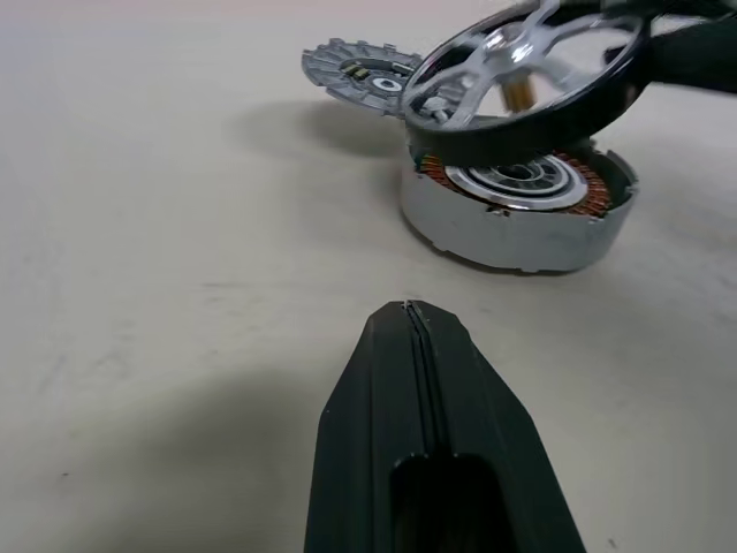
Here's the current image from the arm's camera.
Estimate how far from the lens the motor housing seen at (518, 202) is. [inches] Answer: 6.7
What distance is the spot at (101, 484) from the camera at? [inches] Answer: 4.0
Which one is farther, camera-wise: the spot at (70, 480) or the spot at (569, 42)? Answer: spot at (569, 42)
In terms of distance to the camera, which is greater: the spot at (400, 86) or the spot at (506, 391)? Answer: spot at (400, 86)
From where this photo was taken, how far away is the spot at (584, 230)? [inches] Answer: 6.2
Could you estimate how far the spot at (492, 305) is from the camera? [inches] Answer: 6.3
